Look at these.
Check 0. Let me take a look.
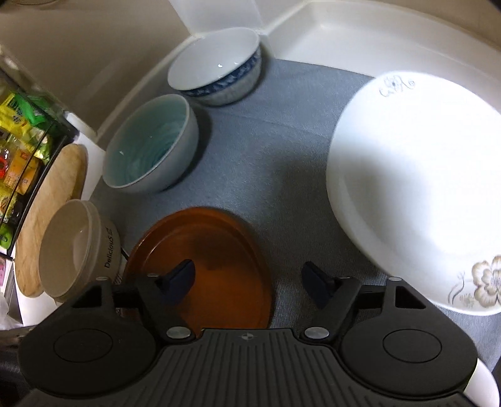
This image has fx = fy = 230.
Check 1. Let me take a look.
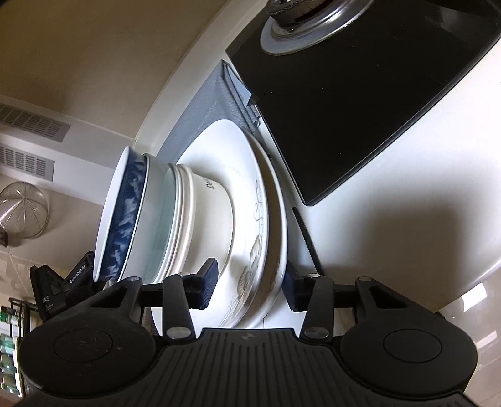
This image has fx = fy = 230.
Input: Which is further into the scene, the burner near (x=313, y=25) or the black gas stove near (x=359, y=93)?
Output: The burner.
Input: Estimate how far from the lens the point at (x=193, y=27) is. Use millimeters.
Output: 394 millimetres.
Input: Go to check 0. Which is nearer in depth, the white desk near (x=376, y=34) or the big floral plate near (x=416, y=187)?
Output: The big floral plate.
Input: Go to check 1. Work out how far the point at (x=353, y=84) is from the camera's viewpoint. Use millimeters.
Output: 162 millimetres.
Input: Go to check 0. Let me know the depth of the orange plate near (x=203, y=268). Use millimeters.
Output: 187 millimetres.
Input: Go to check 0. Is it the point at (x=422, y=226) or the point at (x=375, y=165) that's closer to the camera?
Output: The point at (x=422, y=226).
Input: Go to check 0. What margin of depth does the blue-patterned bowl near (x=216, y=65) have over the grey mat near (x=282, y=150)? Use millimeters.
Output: 45 millimetres.
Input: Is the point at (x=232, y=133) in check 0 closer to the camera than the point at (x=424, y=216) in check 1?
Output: No.
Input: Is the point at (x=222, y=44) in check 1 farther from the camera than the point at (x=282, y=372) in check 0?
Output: Yes.
